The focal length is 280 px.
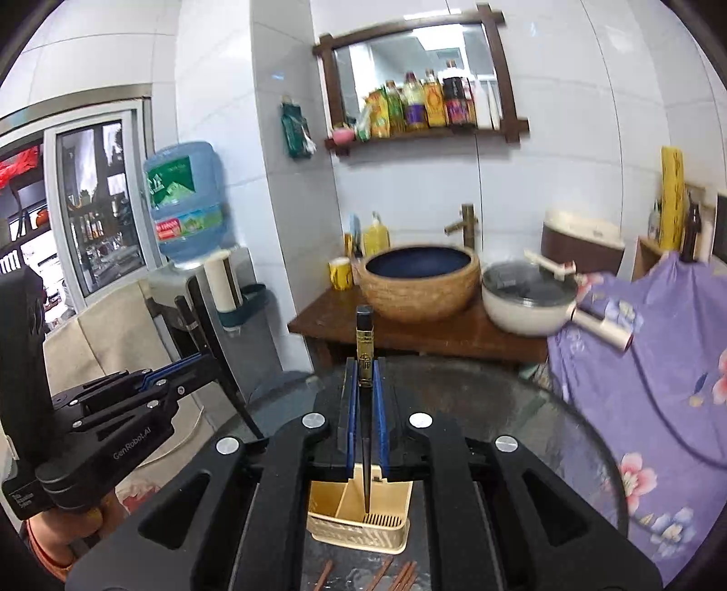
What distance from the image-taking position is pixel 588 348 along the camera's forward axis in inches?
20.33

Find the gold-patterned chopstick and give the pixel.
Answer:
(365, 364)

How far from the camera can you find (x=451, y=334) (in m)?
0.718

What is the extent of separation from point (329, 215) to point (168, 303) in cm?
70.9

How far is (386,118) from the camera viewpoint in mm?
843

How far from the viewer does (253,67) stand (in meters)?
0.619

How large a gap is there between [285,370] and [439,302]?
0.747m

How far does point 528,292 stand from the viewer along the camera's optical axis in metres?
0.609

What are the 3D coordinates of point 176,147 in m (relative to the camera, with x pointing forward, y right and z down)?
(0.629, -0.574, -0.446)

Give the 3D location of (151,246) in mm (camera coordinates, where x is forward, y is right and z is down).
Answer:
(874, -848, -189)

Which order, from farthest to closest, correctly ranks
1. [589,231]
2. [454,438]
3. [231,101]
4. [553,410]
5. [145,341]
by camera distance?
[145,341] → [231,101] → [589,231] → [553,410] → [454,438]

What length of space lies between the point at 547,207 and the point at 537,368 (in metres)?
0.596

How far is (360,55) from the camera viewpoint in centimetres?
83.2

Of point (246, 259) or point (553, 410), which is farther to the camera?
point (246, 259)

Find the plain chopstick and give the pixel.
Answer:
[209, 350]

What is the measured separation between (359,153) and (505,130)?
57.6cm

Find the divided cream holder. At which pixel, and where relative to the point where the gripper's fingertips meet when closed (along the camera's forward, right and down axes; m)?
[359, 528], offset (0.071, -0.005, 0.191)

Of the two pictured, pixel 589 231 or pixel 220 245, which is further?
pixel 220 245

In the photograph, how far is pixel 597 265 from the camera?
615 mm

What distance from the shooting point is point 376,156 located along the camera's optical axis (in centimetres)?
101.0
